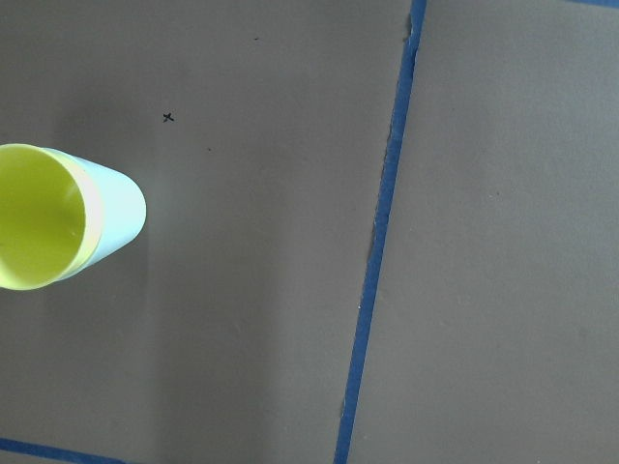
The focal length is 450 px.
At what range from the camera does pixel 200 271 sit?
1.059 ft

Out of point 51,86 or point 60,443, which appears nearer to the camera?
point 51,86

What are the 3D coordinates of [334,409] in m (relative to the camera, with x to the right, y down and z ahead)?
(0.018, 0.134, 0.334)

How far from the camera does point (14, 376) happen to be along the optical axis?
1.088 feet

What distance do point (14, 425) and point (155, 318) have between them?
13.8 centimetres

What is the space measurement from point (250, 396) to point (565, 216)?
26.4cm

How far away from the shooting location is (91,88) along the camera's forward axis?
0.309 meters

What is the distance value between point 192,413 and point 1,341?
15.1 cm

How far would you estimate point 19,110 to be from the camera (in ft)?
1.018

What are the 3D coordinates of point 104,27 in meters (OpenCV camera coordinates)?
(-0.140, -0.138, 0.304)

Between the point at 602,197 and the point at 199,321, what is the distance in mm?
301

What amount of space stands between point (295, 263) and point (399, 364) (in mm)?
108

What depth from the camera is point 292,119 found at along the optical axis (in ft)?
1.019

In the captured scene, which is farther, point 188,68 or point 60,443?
point 60,443

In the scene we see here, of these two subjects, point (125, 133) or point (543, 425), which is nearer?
point (125, 133)

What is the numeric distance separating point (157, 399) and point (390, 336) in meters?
0.180

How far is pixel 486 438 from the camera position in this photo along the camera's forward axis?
1.103 feet

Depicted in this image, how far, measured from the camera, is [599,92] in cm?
30.8

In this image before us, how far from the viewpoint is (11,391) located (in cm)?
33.3

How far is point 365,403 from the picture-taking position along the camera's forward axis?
1.094 feet

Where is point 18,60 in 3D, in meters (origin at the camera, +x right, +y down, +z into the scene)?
(-0.201, -0.117, 0.306)
